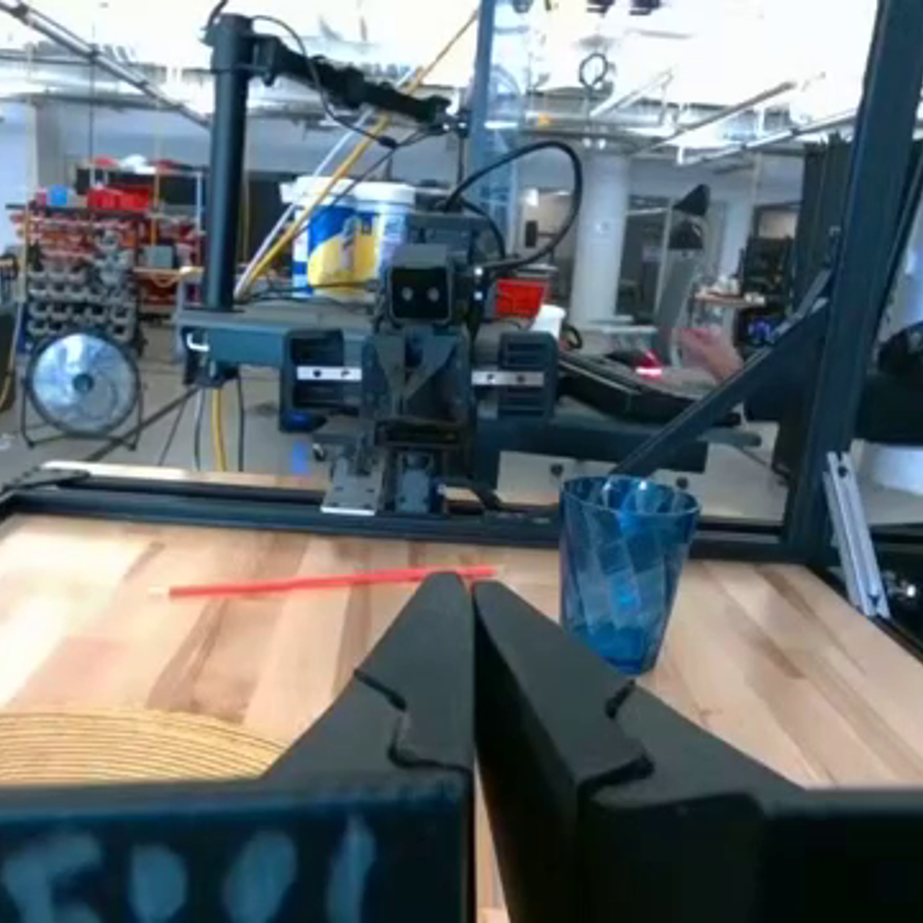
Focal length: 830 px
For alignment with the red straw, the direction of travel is left.
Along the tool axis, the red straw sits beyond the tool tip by 14 inches.
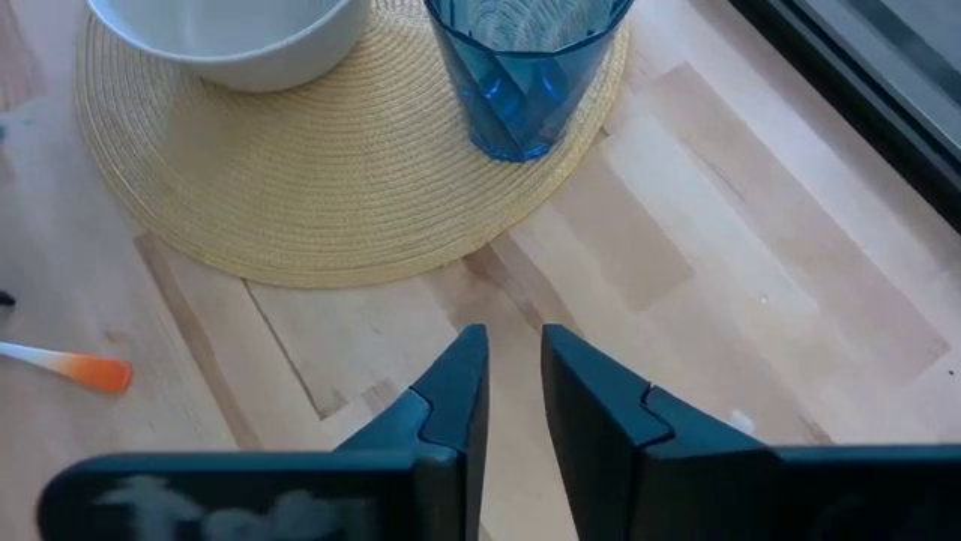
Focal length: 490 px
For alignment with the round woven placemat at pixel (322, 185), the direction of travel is left.
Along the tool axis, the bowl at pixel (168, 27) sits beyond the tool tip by 10 inches.
